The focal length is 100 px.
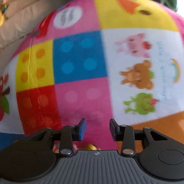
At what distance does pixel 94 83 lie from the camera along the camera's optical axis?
0.185 metres

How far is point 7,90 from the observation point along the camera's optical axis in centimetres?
19.0

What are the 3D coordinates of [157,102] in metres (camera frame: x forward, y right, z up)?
(0.180, 0.130, -0.021)

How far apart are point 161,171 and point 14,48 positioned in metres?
1.032

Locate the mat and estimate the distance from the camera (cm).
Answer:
(81,92), 18.5 cm

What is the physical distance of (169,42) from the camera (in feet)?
0.552

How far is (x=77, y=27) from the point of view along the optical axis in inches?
7.43

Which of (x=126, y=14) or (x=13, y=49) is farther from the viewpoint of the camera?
(x=13, y=49)

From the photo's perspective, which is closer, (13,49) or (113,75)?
(113,75)

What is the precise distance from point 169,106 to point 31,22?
1.075 m

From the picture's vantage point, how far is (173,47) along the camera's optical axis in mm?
168

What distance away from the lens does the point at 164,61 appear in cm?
17.5

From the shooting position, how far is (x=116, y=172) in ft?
0.123

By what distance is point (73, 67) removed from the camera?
186mm

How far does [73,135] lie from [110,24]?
209mm

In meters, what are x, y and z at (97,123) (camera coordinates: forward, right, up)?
(0.183, 0.009, -0.055)

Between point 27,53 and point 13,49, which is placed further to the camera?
point 13,49
